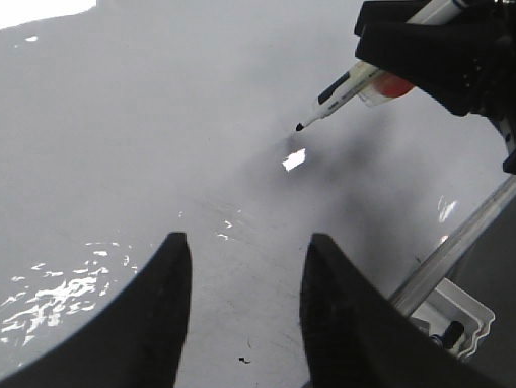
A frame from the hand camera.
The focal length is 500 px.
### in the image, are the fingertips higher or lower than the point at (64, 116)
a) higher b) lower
b

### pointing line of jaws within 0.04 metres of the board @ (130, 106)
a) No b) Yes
a

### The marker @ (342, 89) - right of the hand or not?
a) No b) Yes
b

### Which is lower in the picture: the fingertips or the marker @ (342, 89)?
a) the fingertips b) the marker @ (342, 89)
a

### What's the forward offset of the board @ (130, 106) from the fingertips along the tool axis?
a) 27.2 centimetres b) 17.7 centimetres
b

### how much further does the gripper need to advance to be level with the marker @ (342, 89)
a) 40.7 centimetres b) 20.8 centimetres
b

